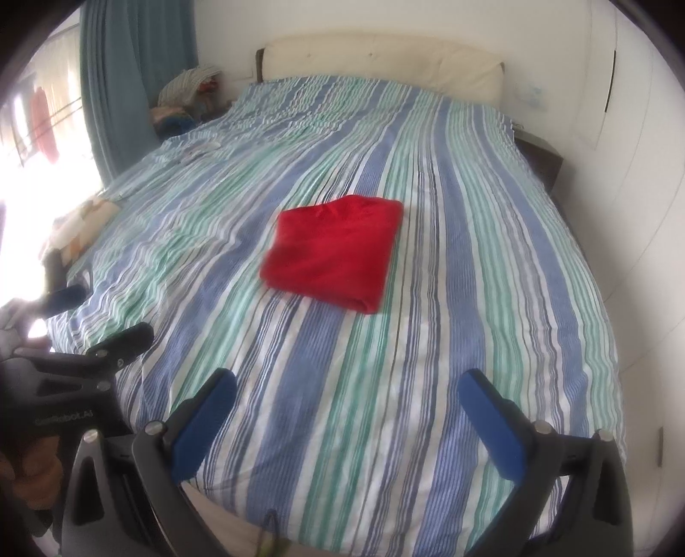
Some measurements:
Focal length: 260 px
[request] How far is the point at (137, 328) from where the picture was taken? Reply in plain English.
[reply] The distance from the camera to the point at (137, 328) is 11.3 cm.
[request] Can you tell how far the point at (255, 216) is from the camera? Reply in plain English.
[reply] The range from the camera to the point at (255, 216) is 51.2 cm.
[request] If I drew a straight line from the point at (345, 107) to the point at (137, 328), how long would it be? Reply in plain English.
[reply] The direct distance between the point at (345, 107) and the point at (137, 328) works out to 143.3 cm.
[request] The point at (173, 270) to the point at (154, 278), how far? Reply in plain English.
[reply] The distance of the point at (173, 270) from the point at (154, 278) is about 4.6 cm.
